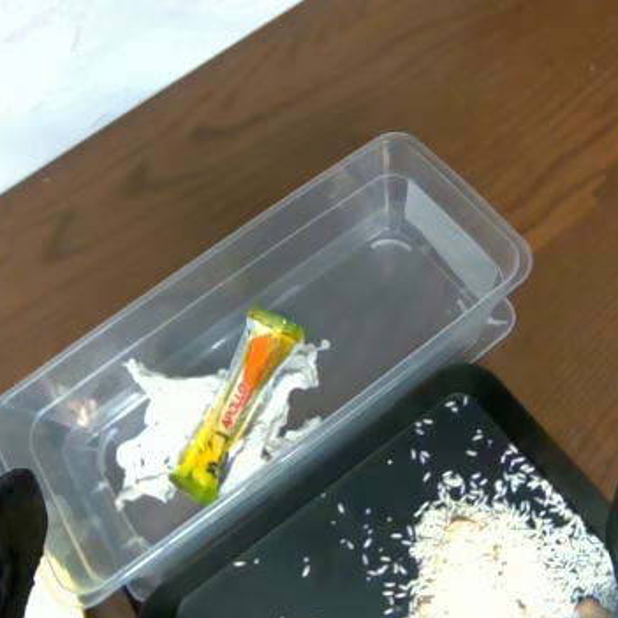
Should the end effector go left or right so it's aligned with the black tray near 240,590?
left
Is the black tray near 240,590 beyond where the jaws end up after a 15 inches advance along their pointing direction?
no
